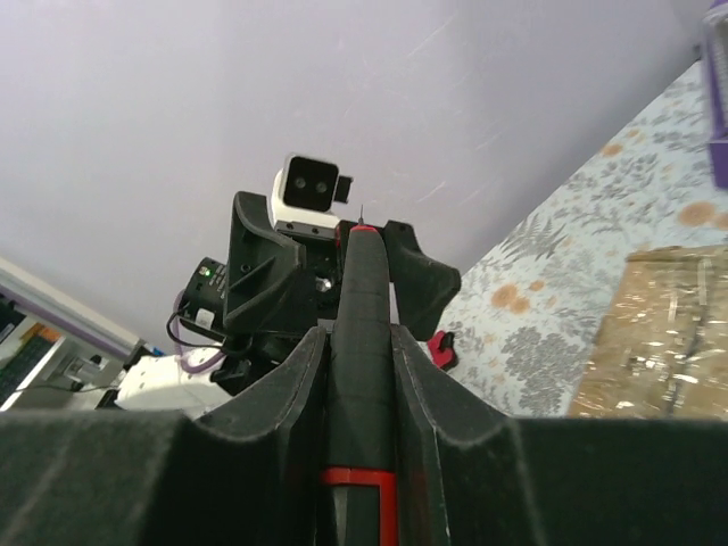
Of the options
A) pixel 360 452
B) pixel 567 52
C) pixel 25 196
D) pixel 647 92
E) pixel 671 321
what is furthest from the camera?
pixel 647 92

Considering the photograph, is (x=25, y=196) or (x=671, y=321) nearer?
(x=671, y=321)

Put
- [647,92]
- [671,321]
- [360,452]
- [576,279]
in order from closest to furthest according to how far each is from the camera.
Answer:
[360,452] < [671,321] < [576,279] < [647,92]

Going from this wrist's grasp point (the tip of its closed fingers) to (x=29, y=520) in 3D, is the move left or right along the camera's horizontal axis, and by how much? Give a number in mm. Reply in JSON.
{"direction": "left", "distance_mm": 21}

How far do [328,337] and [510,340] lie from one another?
0.55 meters

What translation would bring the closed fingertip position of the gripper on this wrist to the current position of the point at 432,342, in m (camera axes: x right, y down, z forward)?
(0.111, 0.085, 0.566)

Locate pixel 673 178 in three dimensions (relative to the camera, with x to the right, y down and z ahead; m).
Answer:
(0.417, -0.135, 0.596)

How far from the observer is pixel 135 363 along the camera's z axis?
0.55m

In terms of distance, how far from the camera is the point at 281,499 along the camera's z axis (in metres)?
0.06

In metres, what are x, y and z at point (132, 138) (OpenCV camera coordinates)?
(-0.338, -0.203, 0.645)

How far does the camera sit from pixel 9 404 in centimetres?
81.1

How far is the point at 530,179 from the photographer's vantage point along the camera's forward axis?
2.605 ft

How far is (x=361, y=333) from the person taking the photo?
0.13 m

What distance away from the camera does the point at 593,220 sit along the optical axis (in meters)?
0.66

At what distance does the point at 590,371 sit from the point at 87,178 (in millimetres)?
703

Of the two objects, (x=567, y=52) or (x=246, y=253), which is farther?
(x=567, y=52)

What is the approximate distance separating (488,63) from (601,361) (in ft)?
1.90

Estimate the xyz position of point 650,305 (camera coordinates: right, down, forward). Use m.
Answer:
(0.173, 0.017, 0.269)

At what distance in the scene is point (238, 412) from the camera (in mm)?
78

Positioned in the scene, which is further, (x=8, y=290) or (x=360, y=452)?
(x=8, y=290)

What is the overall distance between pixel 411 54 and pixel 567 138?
316mm

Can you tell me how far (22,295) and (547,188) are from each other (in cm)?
89.4

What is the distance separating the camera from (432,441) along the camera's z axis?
59 mm

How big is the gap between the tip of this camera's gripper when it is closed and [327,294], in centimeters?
16.8

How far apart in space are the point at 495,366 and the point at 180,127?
22.40 inches

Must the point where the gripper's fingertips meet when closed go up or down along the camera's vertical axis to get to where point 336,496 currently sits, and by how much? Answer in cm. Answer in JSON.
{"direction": "down", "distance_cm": 2.6}

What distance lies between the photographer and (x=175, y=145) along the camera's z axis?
661 millimetres
